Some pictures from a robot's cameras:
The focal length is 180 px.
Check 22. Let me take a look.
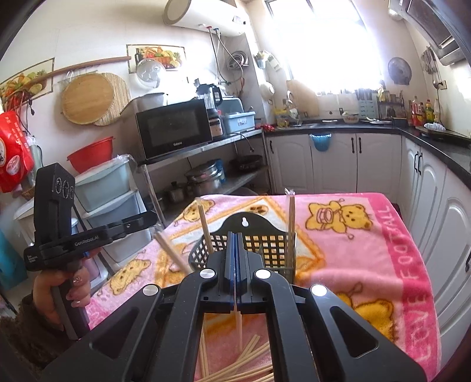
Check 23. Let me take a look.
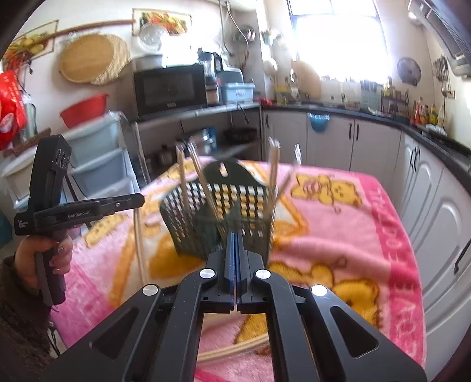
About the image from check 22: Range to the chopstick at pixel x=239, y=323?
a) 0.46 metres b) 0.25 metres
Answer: b)
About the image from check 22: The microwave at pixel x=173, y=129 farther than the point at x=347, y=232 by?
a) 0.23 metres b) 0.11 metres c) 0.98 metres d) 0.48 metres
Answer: d)
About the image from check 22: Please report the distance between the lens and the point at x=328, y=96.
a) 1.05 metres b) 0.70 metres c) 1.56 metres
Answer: c)
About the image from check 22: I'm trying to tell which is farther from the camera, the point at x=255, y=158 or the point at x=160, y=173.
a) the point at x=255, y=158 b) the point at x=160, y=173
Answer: a)
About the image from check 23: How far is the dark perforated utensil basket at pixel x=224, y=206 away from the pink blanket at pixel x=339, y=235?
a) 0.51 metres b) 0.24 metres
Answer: b)
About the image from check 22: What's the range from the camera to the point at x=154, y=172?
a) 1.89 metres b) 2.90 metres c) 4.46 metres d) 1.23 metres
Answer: d)
